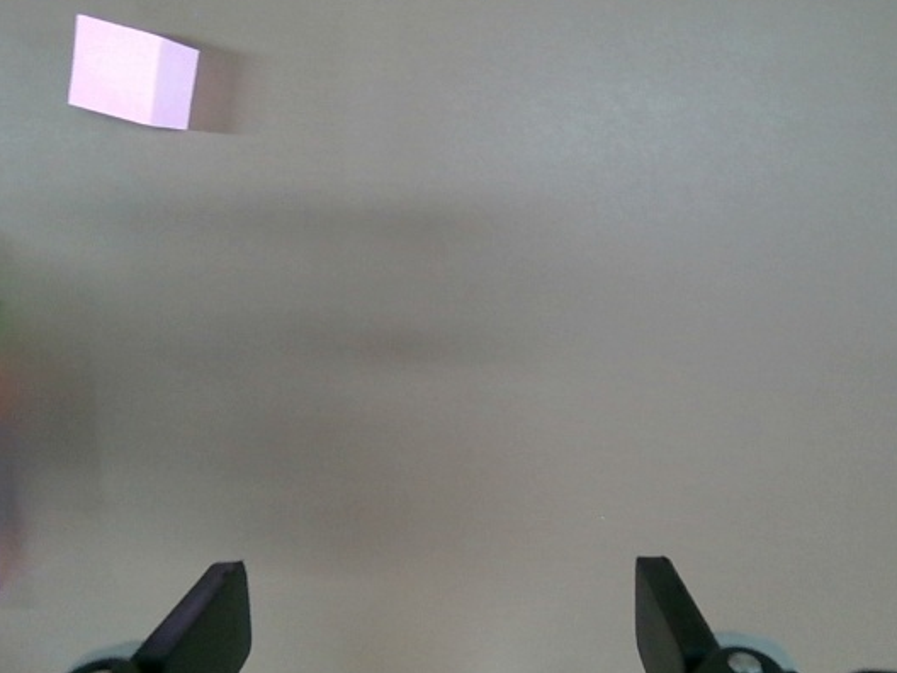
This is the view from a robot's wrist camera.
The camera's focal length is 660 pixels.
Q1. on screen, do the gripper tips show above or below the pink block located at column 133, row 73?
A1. below

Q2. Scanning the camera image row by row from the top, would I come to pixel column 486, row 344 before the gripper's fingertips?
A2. yes

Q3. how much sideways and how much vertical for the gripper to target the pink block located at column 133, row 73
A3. 235mm left; 205mm up

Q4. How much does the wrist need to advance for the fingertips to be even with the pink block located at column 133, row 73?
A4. ~324mm

